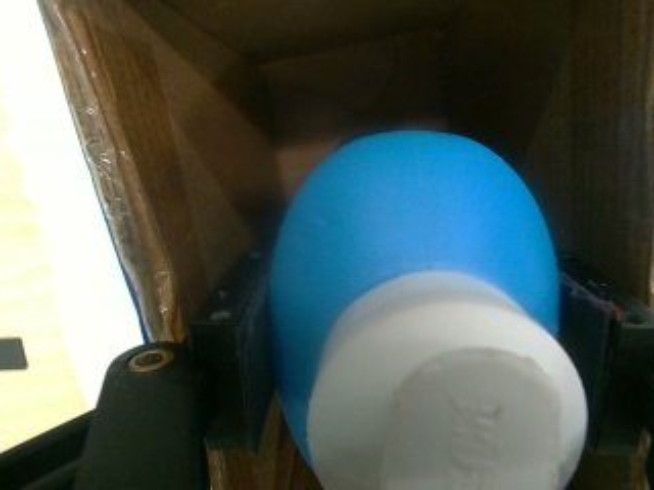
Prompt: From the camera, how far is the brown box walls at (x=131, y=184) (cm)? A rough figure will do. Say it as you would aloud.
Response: Eight centimetres

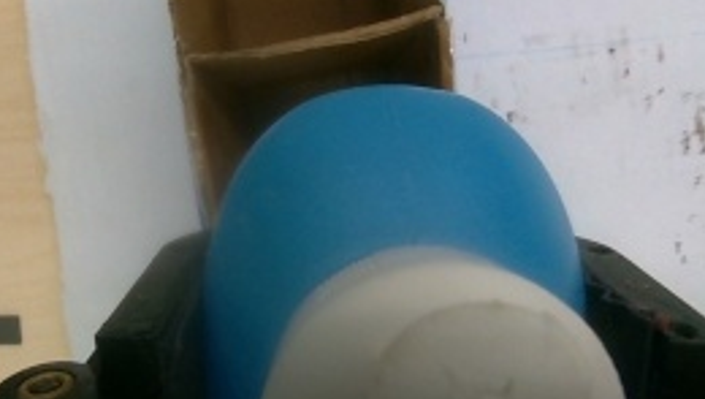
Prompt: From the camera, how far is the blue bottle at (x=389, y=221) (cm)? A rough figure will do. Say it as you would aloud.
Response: Seven centimetres

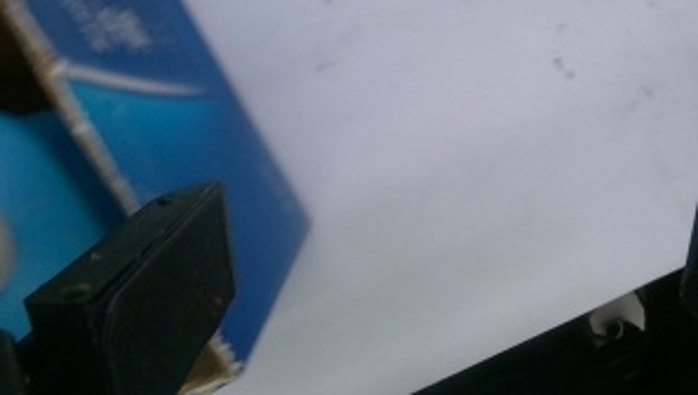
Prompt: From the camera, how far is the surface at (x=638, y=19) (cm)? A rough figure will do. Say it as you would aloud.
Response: Twenty-eight centimetres

